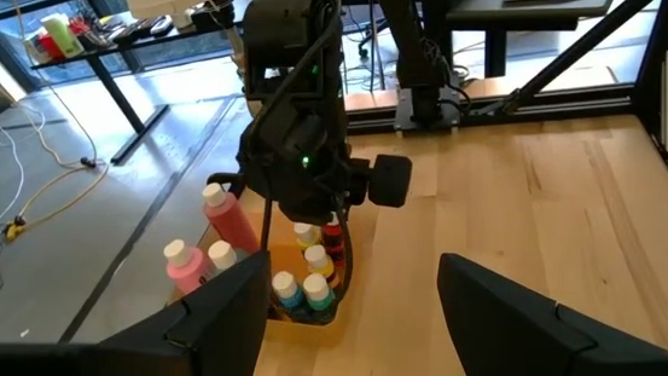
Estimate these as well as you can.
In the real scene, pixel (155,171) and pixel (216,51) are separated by 1.6 m, point to point.
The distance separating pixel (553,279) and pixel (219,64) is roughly 3.7 m.
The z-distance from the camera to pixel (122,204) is 2.4 m.
